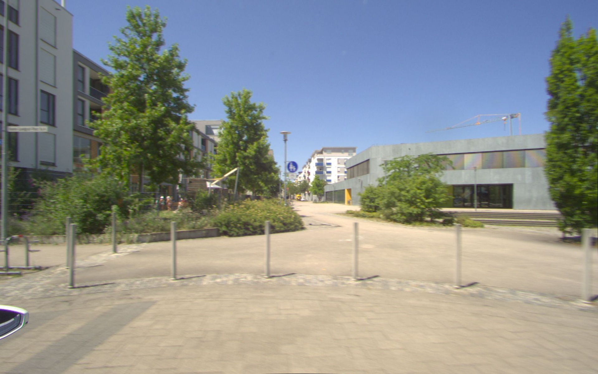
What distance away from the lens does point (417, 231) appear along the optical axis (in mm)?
12397

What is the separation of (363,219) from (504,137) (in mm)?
27034

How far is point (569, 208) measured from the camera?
30.5ft

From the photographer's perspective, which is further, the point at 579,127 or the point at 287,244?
the point at 579,127

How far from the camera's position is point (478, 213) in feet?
105

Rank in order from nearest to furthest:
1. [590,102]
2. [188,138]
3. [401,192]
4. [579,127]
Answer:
[590,102]
[579,127]
[188,138]
[401,192]

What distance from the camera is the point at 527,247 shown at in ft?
28.0

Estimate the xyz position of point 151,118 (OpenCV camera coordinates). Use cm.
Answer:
(-581, -278, 1201)

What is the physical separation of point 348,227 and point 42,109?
22871 millimetres

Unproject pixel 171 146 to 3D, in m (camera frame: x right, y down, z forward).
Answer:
(-5.34, -1.87, 12.79)

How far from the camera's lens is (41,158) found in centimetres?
2153

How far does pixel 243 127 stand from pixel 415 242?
15.9 m

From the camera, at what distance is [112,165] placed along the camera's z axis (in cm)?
1165

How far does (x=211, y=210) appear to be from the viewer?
13.0 metres

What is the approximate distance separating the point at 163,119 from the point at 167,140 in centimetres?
131

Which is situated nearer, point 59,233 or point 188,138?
point 59,233

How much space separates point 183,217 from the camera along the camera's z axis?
35.2ft

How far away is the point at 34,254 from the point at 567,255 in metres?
12.1

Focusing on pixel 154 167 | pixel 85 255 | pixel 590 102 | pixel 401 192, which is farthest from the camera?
pixel 401 192

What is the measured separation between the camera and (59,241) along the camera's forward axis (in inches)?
348

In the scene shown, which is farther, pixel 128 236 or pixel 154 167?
pixel 154 167

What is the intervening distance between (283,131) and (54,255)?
36.5 feet

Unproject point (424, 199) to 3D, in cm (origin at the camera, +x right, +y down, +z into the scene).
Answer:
(649, 35, 1581)
